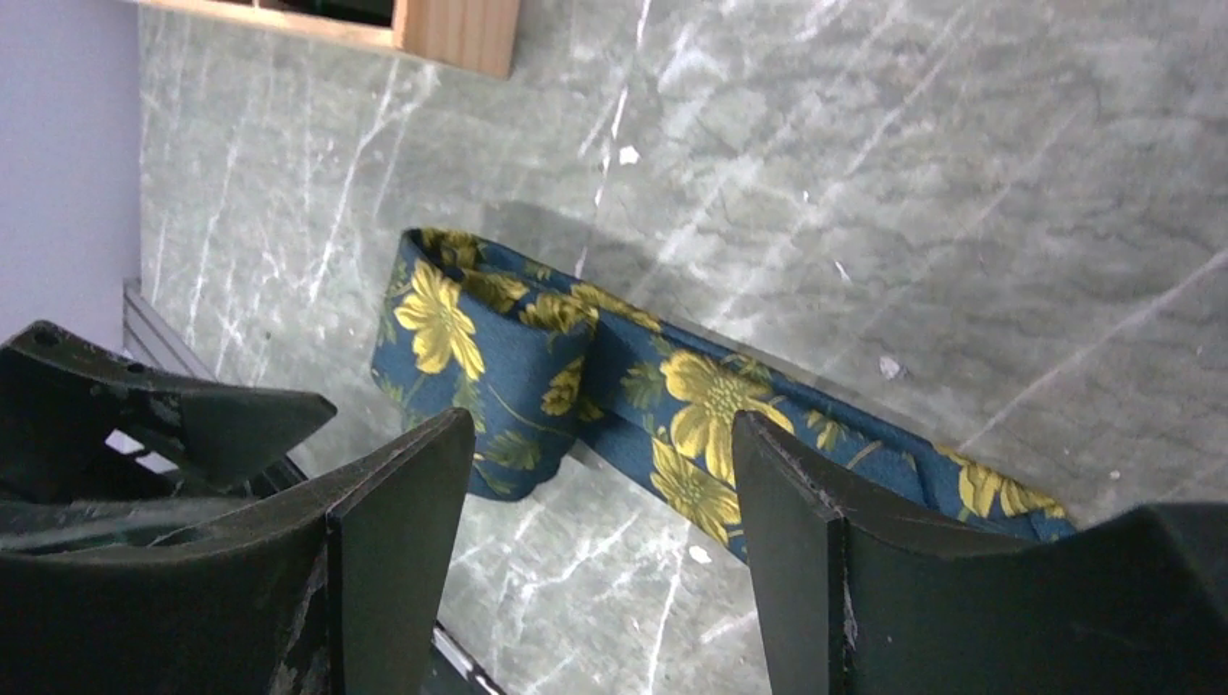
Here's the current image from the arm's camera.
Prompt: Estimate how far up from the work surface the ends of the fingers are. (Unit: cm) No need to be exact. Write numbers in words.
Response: seven centimetres

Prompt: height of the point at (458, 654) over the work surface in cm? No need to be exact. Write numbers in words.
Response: zero centimetres

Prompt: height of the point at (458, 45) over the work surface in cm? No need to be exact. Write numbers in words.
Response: three centimetres

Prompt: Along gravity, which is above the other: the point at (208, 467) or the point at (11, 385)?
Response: the point at (11, 385)

